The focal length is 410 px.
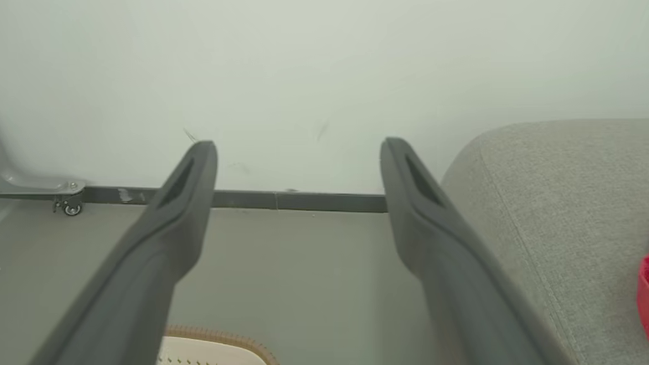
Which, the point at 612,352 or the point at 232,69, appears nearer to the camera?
the point at 612,352

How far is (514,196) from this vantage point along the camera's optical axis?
1.369 feet

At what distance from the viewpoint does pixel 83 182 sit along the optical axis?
3.041 feet

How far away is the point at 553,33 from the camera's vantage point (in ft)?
2.255

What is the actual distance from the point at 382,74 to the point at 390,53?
0.039 metres

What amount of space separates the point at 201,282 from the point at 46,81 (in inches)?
20.63

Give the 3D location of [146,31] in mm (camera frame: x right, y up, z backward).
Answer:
(-326, 279, -725)

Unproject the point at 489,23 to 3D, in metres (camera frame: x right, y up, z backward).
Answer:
(0.260, 0.254, -0.684)

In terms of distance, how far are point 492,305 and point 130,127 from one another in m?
0.896

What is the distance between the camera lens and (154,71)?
766mm

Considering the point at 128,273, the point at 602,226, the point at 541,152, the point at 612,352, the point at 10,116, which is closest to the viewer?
the point at 128,273

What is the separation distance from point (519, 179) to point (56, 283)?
0.802 m

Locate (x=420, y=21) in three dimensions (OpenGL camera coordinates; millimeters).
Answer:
(154, 263, -688)

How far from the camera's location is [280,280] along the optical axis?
0.776 m

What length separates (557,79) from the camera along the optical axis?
73.0 cm

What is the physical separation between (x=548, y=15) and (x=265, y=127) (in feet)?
1.661

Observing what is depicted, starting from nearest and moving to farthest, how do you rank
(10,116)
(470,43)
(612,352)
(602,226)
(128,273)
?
1. (128,273)
2. (612,352)
3. (602,226)
4. (470,43)
5. (10,116)

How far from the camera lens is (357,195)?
0.894 meters

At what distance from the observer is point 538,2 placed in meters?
0.662

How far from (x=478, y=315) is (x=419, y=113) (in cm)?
74.0

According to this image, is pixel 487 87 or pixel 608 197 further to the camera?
pixel 487 87

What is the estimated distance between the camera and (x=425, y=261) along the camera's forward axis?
85 mm
